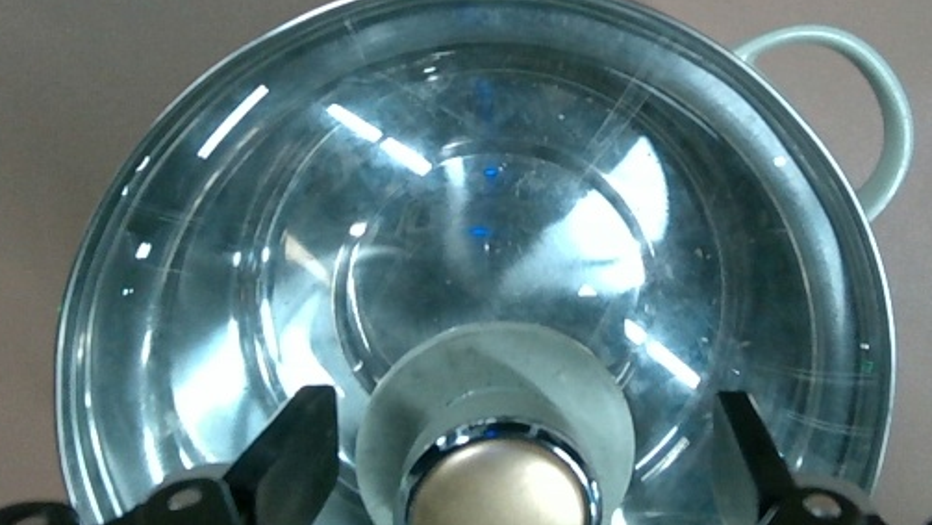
aligned with the lid located at (436, 156) within 34 mm? No
Along the approach direction, how far is the lid located at (436, 156) past the fingertips (millimetres)? About 122 mm
